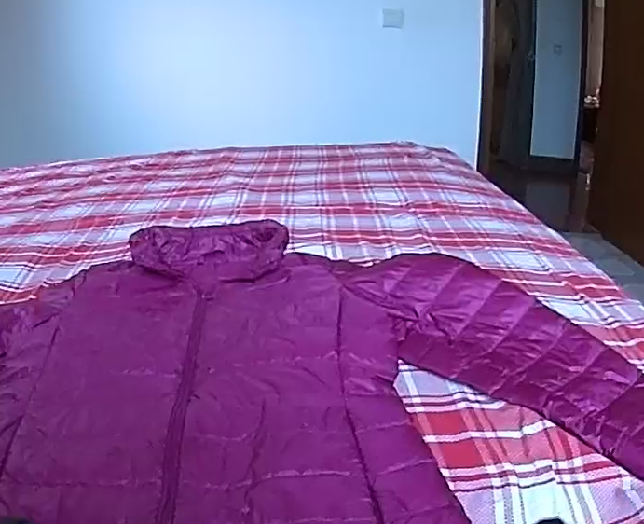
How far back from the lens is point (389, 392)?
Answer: About 46.6 cm
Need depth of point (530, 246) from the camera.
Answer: About 85.3 cm
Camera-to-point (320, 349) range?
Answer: About 51.1 cm
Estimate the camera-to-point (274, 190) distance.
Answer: About 116.1 cm
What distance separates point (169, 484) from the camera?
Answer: About 36.9 cm
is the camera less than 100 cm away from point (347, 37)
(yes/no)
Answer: No
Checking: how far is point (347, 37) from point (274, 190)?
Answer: About 152.3 cm
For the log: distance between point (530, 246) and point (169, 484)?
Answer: About 67.4 cm
